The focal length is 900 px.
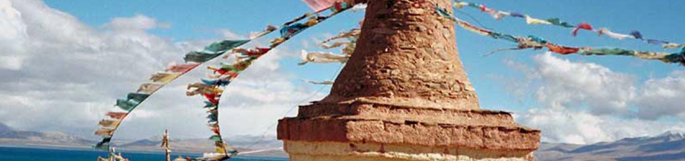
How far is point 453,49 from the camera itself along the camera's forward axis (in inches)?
306

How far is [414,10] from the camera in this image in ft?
24.6

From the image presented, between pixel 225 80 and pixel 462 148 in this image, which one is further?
pixel 225 80

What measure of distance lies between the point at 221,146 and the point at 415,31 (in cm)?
311

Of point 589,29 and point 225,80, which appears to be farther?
point 225,80

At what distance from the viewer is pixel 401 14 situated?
7.51 m

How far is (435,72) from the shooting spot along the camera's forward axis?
24.2 ft

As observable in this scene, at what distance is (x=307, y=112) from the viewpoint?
24.7ft

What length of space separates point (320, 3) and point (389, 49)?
70 cm

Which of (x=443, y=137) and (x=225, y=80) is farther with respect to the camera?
(x=225, y=80)

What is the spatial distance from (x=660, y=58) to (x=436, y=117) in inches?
72.9

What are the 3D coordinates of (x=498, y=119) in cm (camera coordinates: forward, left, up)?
(736, -128, -32)

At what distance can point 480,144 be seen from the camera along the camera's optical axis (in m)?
6.98

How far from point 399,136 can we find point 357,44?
53.2 inches

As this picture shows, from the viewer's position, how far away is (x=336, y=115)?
7021 mm

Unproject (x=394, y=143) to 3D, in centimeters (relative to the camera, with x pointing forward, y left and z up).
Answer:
(674, -39, -47)

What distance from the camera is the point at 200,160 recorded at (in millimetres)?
9150

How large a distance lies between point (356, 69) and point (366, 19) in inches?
20.2

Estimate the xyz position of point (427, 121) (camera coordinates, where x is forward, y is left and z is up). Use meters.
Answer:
(6.91, -0.66, -0.32)

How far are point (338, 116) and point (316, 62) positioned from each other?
159 centimetres

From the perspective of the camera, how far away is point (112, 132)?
8517 mm
